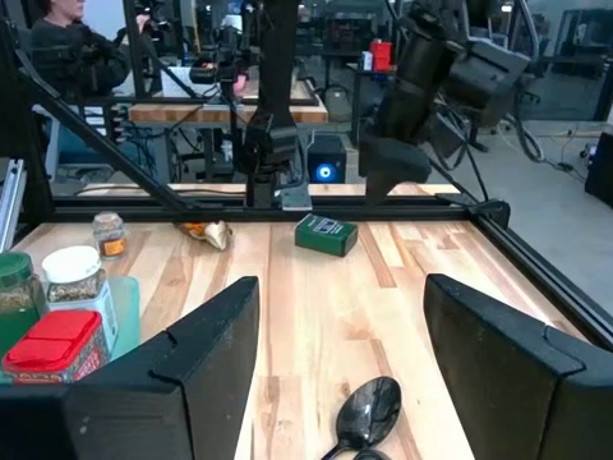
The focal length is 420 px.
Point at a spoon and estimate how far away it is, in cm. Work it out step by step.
Pixel: (369, 413)
Endpoints: (340, 412), (389, 431)
Span in pixels = sqrt((389 - 340)^2 + (431 - 412)^2) = 53 px
True span ≈ 4.2 cm
Depth = focal length * true span / span in pixels = 420 * 4.2 / 53 = 33.3 cm
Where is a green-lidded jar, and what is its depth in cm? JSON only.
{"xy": [12, 307], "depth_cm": 35.2}
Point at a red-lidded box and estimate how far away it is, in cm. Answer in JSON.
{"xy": [60, 352], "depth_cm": 30.4}
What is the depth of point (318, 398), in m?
0.38
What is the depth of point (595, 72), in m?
4.55
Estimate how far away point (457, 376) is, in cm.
8.9
